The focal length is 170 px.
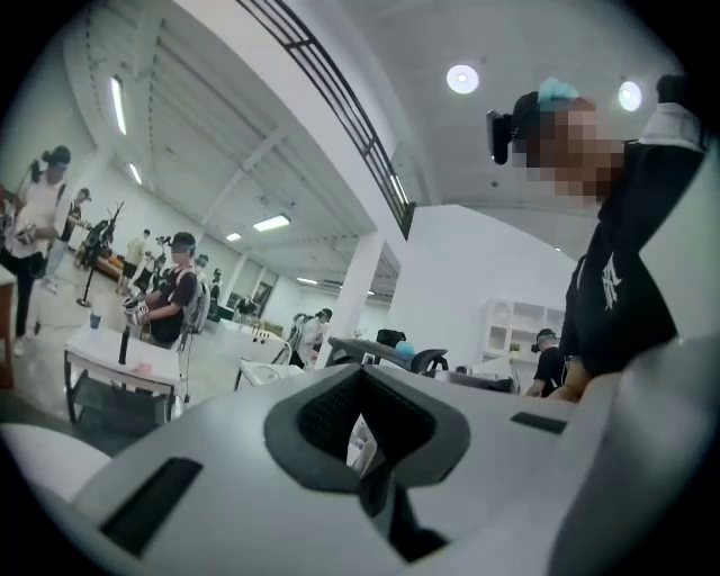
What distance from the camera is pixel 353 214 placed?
1.940 metres

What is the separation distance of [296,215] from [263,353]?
10.103ft

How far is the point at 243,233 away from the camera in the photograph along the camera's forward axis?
4.065 m

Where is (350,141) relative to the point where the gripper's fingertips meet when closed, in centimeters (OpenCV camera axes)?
(-12.7, -156.0, 137.1)

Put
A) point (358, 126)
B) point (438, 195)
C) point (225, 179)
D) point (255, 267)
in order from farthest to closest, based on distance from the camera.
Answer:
point (255, 267) > point (438, 195) > point (225, 179) > point (358, 126)

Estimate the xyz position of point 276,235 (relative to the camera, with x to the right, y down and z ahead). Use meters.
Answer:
(-2.039, -1.145, 3.721)

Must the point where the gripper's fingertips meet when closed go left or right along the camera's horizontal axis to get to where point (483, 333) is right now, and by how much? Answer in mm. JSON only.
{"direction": "right", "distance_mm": 1424}

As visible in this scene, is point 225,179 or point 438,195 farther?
point 438,195

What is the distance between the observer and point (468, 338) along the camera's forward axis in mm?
1782

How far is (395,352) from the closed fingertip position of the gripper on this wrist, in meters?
1.044

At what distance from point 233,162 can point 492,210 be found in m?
6.371

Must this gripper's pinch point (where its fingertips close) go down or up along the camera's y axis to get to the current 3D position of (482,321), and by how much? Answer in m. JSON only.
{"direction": "down", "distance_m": 0.402}

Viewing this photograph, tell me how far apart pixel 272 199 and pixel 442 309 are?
3.035m

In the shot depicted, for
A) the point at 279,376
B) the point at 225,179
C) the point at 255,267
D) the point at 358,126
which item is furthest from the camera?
the point at 255,267

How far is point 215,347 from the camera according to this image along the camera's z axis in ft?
9.303

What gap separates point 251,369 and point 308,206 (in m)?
2.243

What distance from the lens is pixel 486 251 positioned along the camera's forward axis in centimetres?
206.7

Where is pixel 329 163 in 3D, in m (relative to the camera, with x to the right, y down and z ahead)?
(-0.293, -1.078, 1.325)

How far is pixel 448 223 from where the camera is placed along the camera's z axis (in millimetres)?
2585

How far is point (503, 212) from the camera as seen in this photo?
4074 millimetres

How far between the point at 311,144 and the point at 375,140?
1415 mm

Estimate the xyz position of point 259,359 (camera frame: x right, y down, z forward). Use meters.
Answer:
(-2.308, 1.716, 3.304)

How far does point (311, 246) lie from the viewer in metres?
3.420

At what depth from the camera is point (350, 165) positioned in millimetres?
1527

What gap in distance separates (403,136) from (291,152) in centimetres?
260.7

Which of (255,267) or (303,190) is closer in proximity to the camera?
(303,190)
